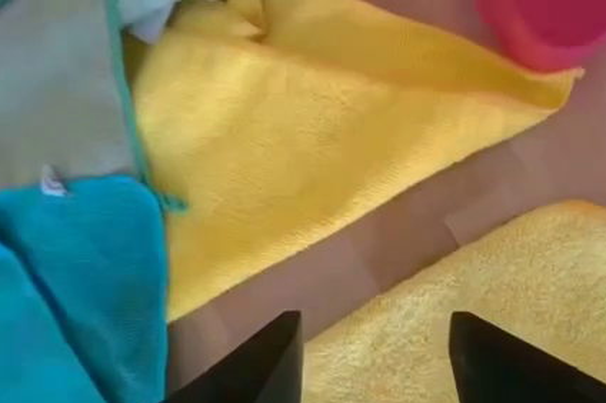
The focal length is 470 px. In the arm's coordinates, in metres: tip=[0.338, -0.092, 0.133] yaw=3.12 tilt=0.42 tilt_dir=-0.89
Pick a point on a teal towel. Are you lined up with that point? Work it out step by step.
Teal towel: pixel (53, 366)
Spot straight below the gripper: (433, 278)
Gap right in the picture ≈ -0.236 m
Gap up in the picture ≈ -0.063 m
Picture right, in the arm's axes = (cos(yaw), sin(yaw)) = (cos(3.12), sin(3.12)) = (-1.000, 0.022)
Picture up, in the arm's axes = (-sin(yaw), cos(yaw)) = (-0.022, -1.000)
Move = gap right · picture right + gap up · picture up = -0.236 · (-1.000, 0.022) + (-0.063) · (-0.022, -1.000) = (0.237, 0.058) m
Target = tip + move = (0.338, -0.092) + (0.237, 0.058) = (0.575, -0.034) m
Length of the move = √(0.237² + 0.058²) = 0.244 m
Lined up (within 0.02 m)? 0.244 ≥ 0.02, so no
